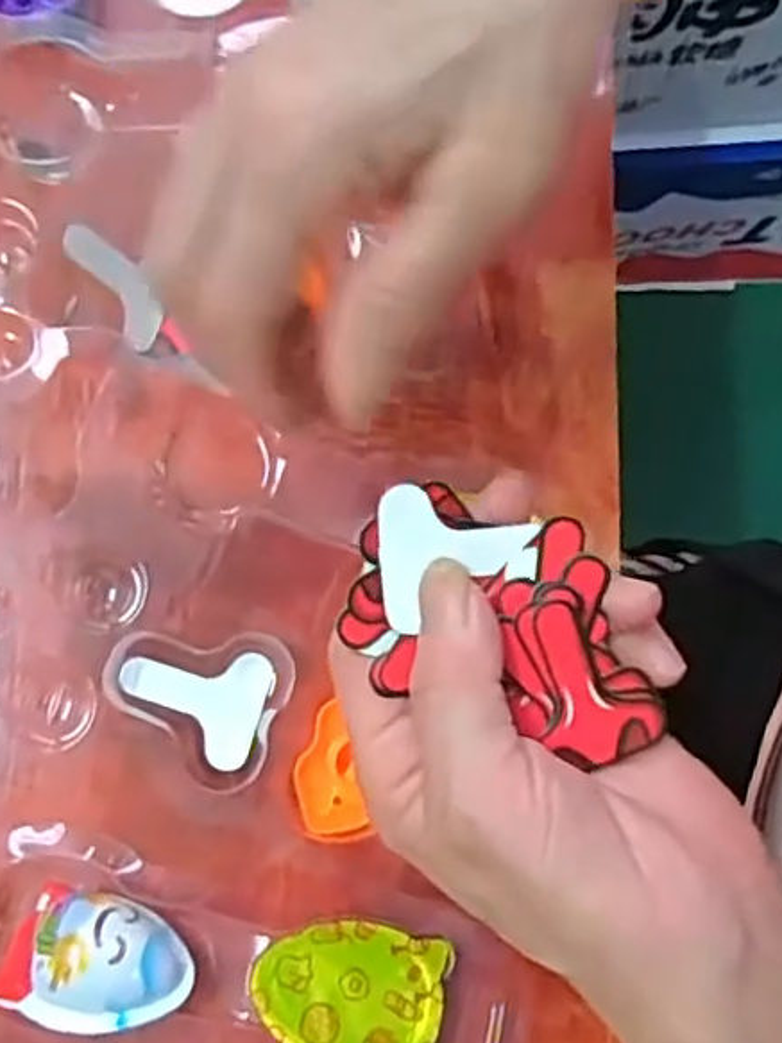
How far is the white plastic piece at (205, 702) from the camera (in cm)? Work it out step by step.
Edge pixels: (117, 684), (276, 684)
Real span ≈ 4.8 cm
Span in the image = 276 − 117 = 159 px
Focal length ≈ 1010 px
Distance from the camera = focal length × real span ÷ span in the image = 1010 × 4.8 ÷ 159 = 30.5 cm
